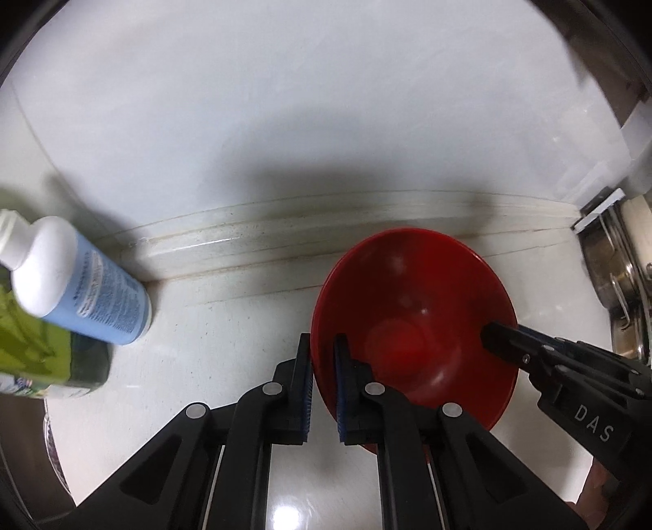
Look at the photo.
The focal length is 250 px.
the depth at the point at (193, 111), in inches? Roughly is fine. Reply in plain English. In this image, the depth of the point at (193, 111) is roughly 3 inches.
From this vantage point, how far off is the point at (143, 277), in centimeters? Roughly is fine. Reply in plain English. Seen from the camera, the point at (143, 277) lies at a depth of 18 centimeters.
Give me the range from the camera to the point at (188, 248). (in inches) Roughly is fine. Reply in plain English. The camera sees the point at (188, 248) at a depth of 7 inches.
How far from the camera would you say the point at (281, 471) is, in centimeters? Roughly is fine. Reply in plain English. In this image, the depth of the point at (281, 471) is roughly 15 centimeters.
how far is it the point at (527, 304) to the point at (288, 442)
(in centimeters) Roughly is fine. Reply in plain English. The point at (288, 442) lies at a distance from the point at (527, 304) of about 31 centimeters.
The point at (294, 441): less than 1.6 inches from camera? no
